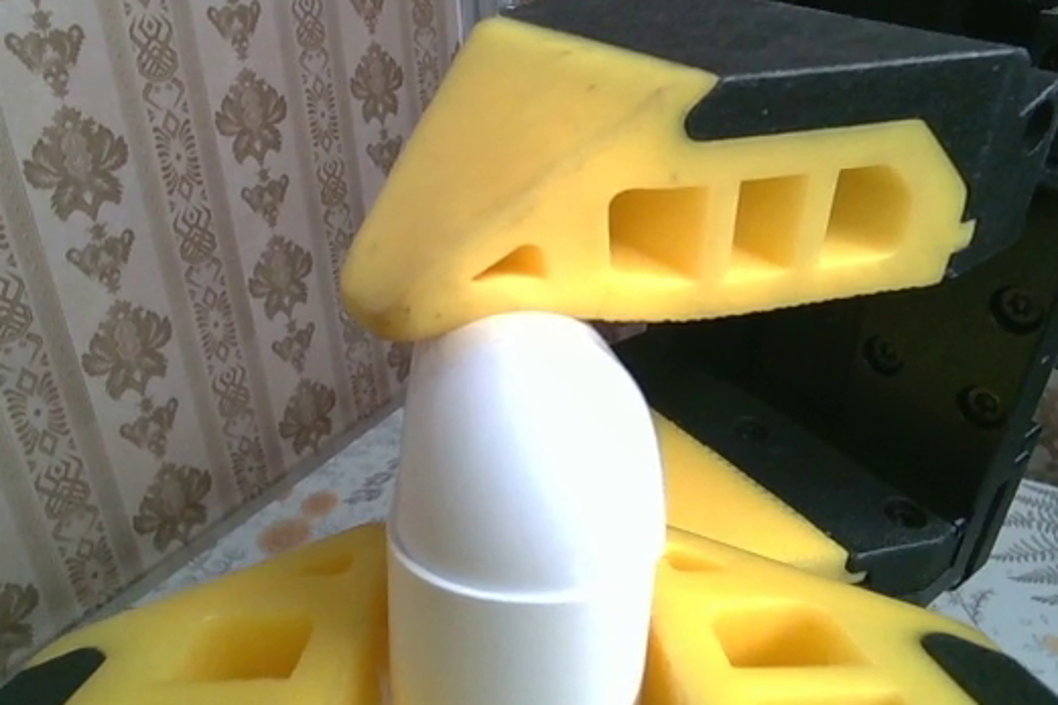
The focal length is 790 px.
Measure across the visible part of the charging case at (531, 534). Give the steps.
Real size: about 2.1 cm
Opposite edges: (388, 534), (663, 534)
Size in the image = 663 - 388 = 275 px
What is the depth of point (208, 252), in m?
0.600
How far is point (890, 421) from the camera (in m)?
0.122
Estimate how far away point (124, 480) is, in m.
0.574
